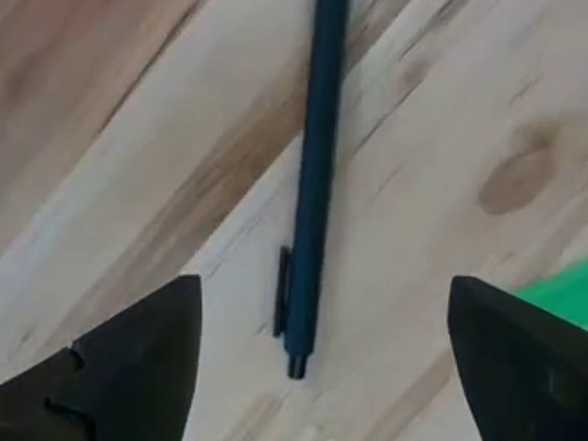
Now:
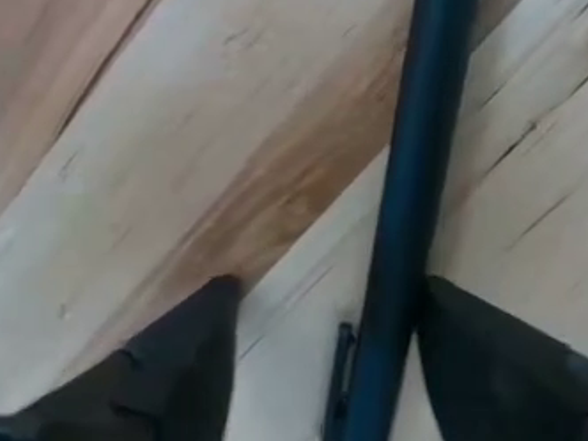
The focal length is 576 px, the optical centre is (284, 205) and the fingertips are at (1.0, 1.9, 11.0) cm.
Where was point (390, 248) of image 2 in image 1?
[305, 204]
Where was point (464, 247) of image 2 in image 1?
[348, 197]
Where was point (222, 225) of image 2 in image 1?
[199, 186]
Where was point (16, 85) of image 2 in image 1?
[76, 102]
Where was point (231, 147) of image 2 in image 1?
[204, 139]
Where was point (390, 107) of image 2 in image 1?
[300, 114]
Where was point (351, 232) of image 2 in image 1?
[279, 189]
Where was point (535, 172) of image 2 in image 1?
[383, 150]
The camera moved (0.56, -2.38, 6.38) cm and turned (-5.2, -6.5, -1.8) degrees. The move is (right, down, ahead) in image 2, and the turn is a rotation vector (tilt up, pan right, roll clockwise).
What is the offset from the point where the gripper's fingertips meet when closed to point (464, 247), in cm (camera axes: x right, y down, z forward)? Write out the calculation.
In image 1: (348, 197)
Lens distortion: small
With the camera's turn undone = (348, 197) rotated by (5.2, 6.5, 1.8) degrees = (417, 147)
Shift in y = 147 - 247 = -100 px
Pixels from centre = 147 - 205 = -58 px
Depth = (focal length · move down - pixels from centre · move ahead) / shift = (576 · (-2.38) - (-58) · 6.38) / (-100) = (-1370.88 - (-370.04)) / (-100) = -1000.84 / (-100) = 10.0 cm
Right of the camera = (x - centre x) · depth / focal length = (464 - 284) · 10.0 / 576 = 3.1 cm
Down from the camera = (y - centre y) · depth / focal length = (247 - 205) · 10.0 / 576 = 0.7 cm
Offset = (right, down, depth) - fingertips = (3.1, 0.7, 10.0) - (1.0, 1.9, 11.0) = (2.1, -1.2, -1.0) cm
Is that point where the fingertips would close? maybe
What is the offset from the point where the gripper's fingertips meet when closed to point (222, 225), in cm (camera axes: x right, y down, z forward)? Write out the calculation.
In image 1: (199, 186)
Lens distortion: small
With the camera's turn undone = (199, 186) rotated by (5.2, 6.5, 1.8) degrees = (266, 132)
Shift in y = 132 - 225 = -93 px
Pixels from centre = 132 - 205 = -73 px
Depth = (focal length · move down - pixels from centre · move ahead) / shift = (576 · (-2.38) - (-73) · 6.38) / (-93) = (-1370.88 - (-465.74)) / (-93) = -905.14 / (-93) = 9.7 cm
Right of the camera = (x - centre x) · depth / focal length = (222 - 284) · 9.7 / 576 = -1.0 cm
Down from the camera = (y - centre y) · depth / focal length = (225 - 205) · 9.7 / 576 = 0.3 cm
Offset = (right, down, depth) - fingertips = (-1.0, 0.3, 9.7) - (1.0, 1.9, 11.0) = (-2.0, -1.6, -1.3) cm
Is that point where the fingertips would close? no
